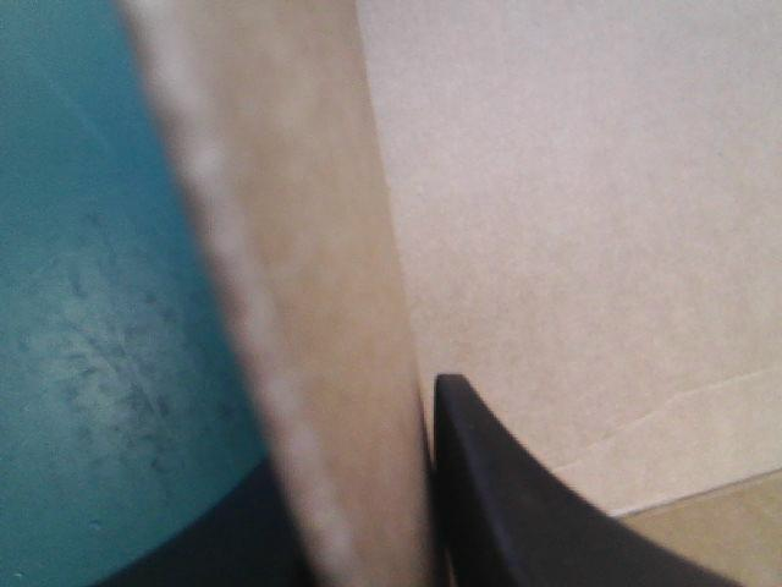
Operator: Which way must you shift to be aligned with the box at (574, 184): left or right? Reply in plain English.
Robot: It's right for the box at (574, 184).
Operator: How far is it, along the gripper's heading, from the fingertips to the box at (574, 184)? Reply in plain English.
Robot: 6.5 cm along the approach axis.
